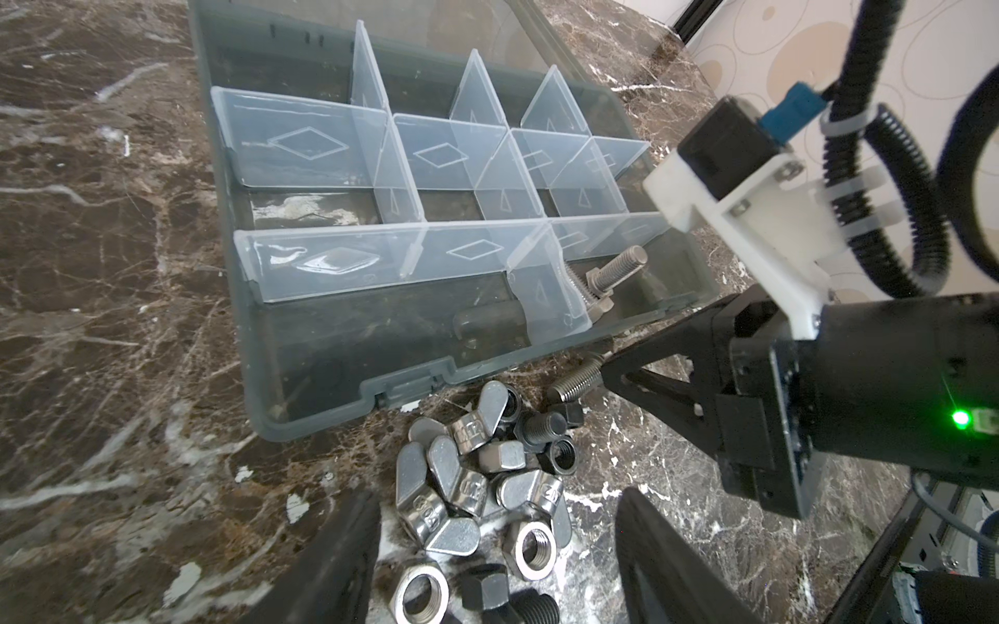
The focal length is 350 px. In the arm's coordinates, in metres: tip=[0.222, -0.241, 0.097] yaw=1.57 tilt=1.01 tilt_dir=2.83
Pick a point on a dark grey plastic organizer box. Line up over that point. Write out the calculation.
Dark grey plastic organizer box: at (442, 289)
Where the gripper would land: (417, 511)
Offset right in the picture ≈ 0.009 m
Offset up in the picture ≈ 0.113 m
Picture right, in the arm's axes = (cos(yaw), sin(yaw)) = (cos(1.57), sin(1.57)) = (0.001, 1.000)
Picture up, in the arm's axes = (-sin(yaw), cos(yaw)) = (-1.000, 0.001)
Move = offset right × picture right + offset up × picture up = 0.009 × (0.001, 1.000) + 0.113 × (-1.000, 0.001) = (-0.113, 0.009) m
New position = tip + move = (0.222, -0.241) + (-0.113, 0.009) = (0.109, -0.232) m
Length of the move = √((-0.113)² + 0.009²) = 0.113 m
Lined up before the move (within 0.02 m)? 0.113 ≥ 0.02, so no
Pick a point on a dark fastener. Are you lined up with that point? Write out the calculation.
Dark fastener: at (484, 581)
Where the gripper would land: (417, 511)
Offset right in the picture ≈ 0.031 m
Offset up in the picture ≈ -0.026 m
Picture right, in the arm's axes = (cos(yaw), sin(yaw)) = (cos(1.57), sin(1.57)) = (0.001, 1.000)
Picture up, in the arm's axes = (-sin(yaw), cos(yaw)) = (-1.000, 0.001)
Move = offset right × picture right + offset up × picture up = 0.031 × (0.001, 1.000) + (-0.026) × (-1.000, 0.001) = (0.026, 0.031) m
New position = tip + move = (0.222, -0.241) + (0.026, 0.031) = (0.248, -0.210) m
Length of the move = √(0.026² + 0.031²) = 0.040 m
Lined up (within 0.02 m)? 0.040 ≥ 0.02, so no
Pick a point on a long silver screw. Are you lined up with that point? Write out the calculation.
Long silver screw: at (626, 265)
Where the gripper would land: (417, 511)
Offset right in the picture ≈ 0.123 m
Offset up in the picture ≈ 0.136 m
Picture right, in the arm's axes = (cos(yaw), sin(yaw)) = (cos(1.57), sin(1.57)) = (0.001, 1.000)
Picture up, in the arm's axes = (-sin(yaw), cos(yaw)) = (-1.000, 0.001)
Move = offset right × picture right + offset up × picture up = 0.123 × (0.001, 1.000) + 0.136 × (-1.000, 0.001) = (-0.136, 0.123) m
New position = tip + move = (0.222, -0.241) + (-0.136, 0.123) = (0.086, -0.118) m
Length of the move = √((-0.136)² + 0.123²) = 0.183 m
Lined up (within 0.02 m)? 0.183 ≥ 0.02, so no
